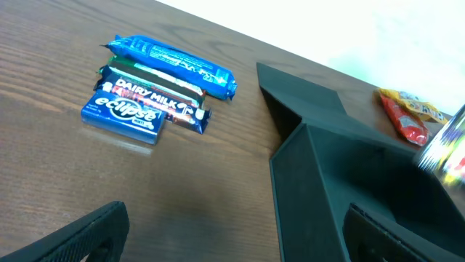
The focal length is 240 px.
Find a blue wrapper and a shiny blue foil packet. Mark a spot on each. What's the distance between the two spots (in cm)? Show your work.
Blue wrapper: pixel (115, 113), depth ≈ 24.6 cm
Shiny blue foil packet: pixel (136, 47), depth ≈ 30.7 cm
Difference in the image plane ≈ 9.1 cm
Depth difference = 30.7 − 24.6 = 6.1 cm
Straight-line distance = √(difference in the image plane² + depth difference²) = √(9.1² + 6.1²) = 11.0 cm
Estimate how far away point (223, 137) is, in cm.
31.4
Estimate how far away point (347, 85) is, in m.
0.60
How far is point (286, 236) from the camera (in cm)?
24.2
